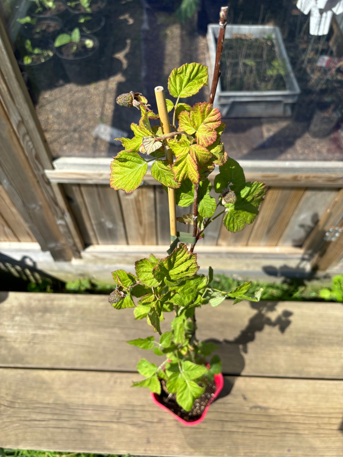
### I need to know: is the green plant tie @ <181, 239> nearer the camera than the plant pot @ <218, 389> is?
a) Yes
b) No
a

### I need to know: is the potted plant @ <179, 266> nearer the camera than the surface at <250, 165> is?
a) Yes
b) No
a

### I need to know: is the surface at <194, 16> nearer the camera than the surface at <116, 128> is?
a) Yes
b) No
a

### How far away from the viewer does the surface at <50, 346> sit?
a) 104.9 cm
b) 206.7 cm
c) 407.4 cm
a

